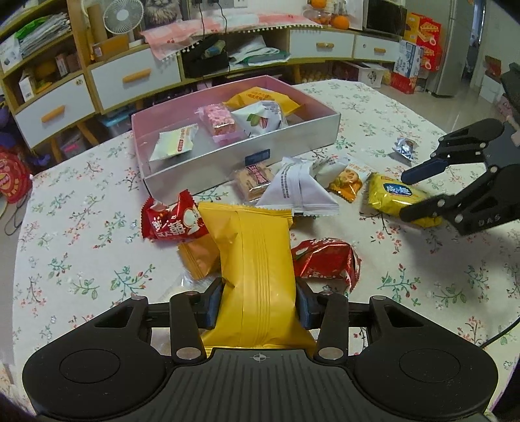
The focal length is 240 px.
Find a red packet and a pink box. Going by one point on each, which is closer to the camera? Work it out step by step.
Red packet: at (320, 258), depth ≈ 17.6 cm
Pink box: at (206, 166), depth ≈ 24.4 cm
Depths: 17.6 < 24.4
Closer: red packet
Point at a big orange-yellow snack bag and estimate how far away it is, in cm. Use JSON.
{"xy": [257, 314], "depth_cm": 11.1}
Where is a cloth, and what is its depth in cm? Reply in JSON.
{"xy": [84, 257], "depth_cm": 21.5}
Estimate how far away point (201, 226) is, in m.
0.222
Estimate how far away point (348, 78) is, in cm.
134.4
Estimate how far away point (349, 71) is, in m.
1.309
